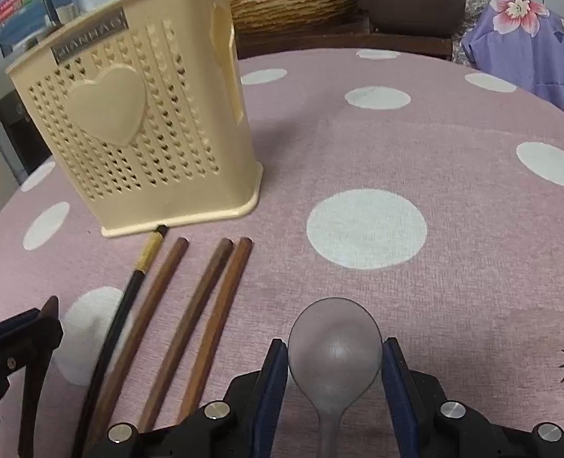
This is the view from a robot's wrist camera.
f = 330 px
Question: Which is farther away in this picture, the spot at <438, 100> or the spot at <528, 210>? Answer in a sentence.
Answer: Of the spot at <438, 100> and the spot at <528, 210>, the more remote from the camera is the spot at <438, 100>.

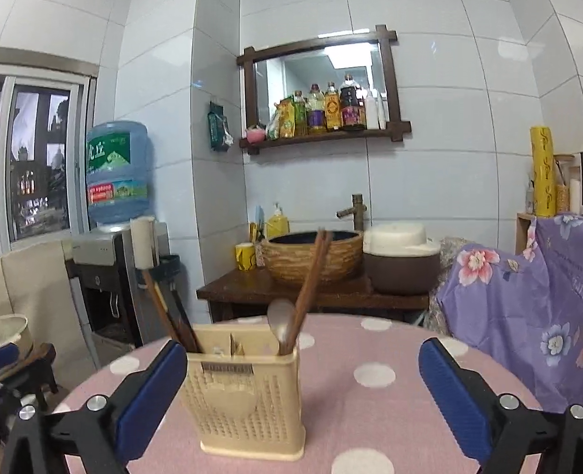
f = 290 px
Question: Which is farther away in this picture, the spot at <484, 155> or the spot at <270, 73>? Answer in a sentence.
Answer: Of the spot at <484, 155> and the spot at <270, 73>, the more remote from the camera is the spot at <270, 73>.

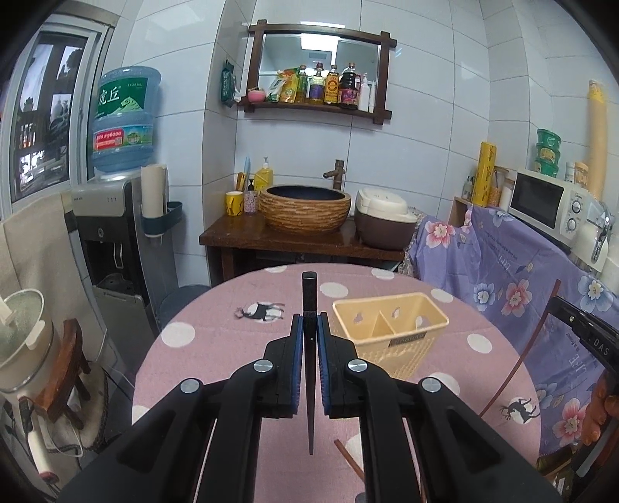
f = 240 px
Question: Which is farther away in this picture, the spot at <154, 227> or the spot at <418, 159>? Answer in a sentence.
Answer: Of the spot at <154, 227> and the spot at <418, 159>, the more remote from the camera is the spot at <418, 159>.

